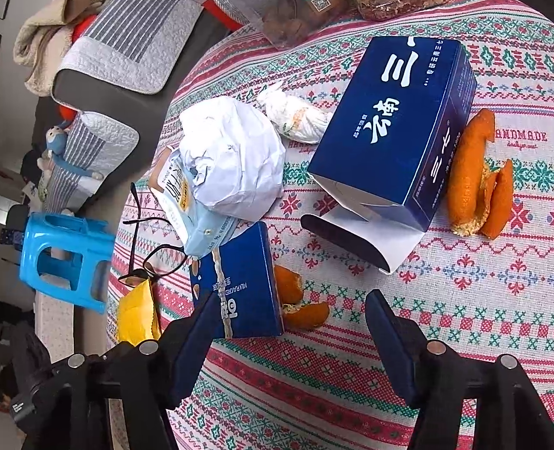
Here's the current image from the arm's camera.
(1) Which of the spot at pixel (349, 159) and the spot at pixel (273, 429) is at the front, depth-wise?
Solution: spot at pixel (349, 159)
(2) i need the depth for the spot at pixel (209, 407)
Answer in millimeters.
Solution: 178
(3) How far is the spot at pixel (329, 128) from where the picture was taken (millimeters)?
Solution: 131
